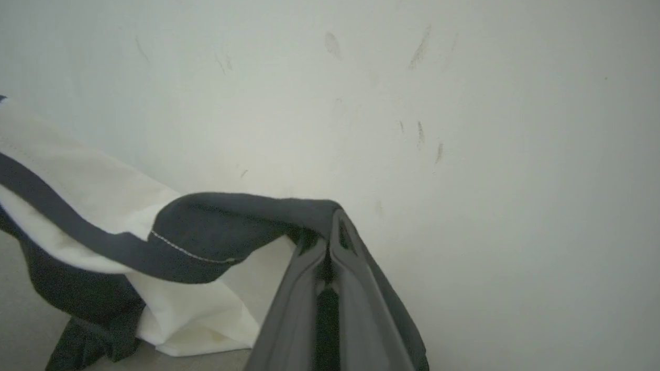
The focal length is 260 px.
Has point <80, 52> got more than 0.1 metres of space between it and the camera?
yes
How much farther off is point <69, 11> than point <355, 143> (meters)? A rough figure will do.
approx. 0.04 metres
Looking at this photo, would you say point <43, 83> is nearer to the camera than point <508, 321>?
no
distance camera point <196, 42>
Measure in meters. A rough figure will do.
approx. 0.23 metres
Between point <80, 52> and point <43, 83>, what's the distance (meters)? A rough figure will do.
approx. 0.11 metres
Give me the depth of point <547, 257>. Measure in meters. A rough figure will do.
approx. 0.20 metres
